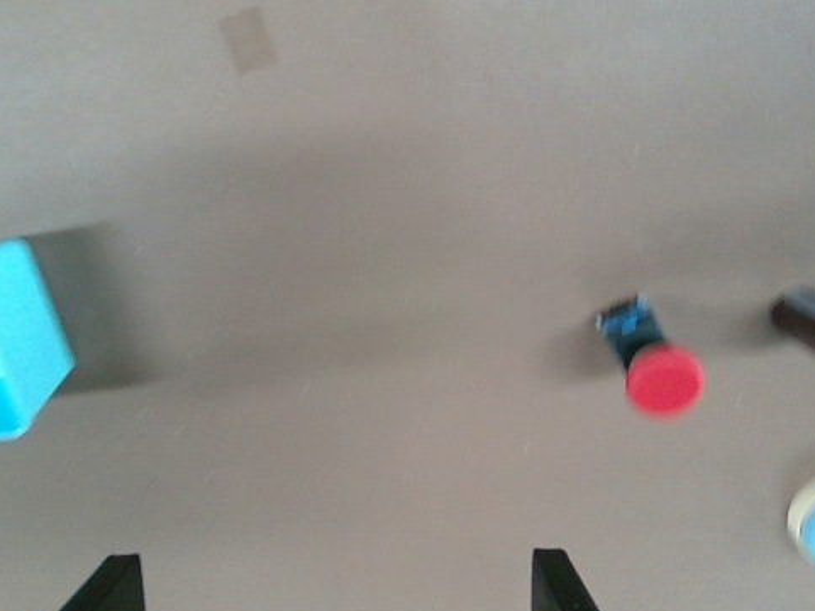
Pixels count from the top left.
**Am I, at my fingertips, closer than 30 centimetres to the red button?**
Yes

